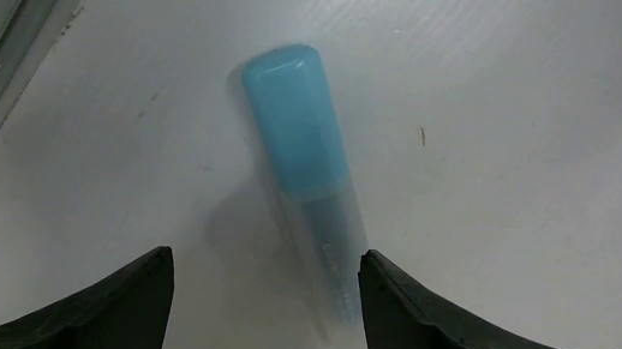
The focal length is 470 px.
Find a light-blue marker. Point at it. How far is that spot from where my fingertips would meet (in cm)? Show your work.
Where the fingertips would meet: pixel (264, 258), depth ≈ 14.9 cm
Light-blue marker: pixel (285, 80), depth ≈ 13.8 cm
Ahead = object depth - fingertip depth = 13.8 - 14.9 = -1.1 cm
Right of the fingertips ≈ 0.6 cm
Down from the fingertips ≈ -5.3 cm
Total distance = sqrt(ahead^2 + right^2 + down^2) = sqrt((-1.1)^2 + 0.6^2 + (-5.3)^2) = 5.4 cm
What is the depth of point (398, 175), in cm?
16.3
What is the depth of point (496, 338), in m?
0.079
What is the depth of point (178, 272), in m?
0.177
